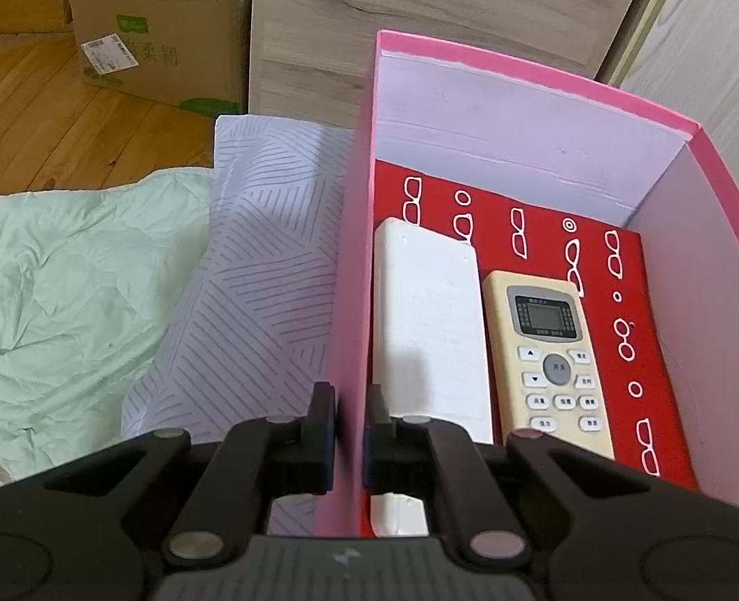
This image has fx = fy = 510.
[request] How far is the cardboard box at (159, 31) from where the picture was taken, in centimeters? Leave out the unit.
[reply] 67.9
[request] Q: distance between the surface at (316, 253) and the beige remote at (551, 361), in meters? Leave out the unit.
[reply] 0.137
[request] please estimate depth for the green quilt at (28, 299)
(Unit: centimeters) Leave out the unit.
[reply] 55.6
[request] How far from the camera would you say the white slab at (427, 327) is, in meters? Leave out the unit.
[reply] 0.218
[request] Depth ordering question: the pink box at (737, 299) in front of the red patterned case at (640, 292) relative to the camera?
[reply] yes
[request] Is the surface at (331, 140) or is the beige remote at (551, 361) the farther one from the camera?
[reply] surface at (331, 140)
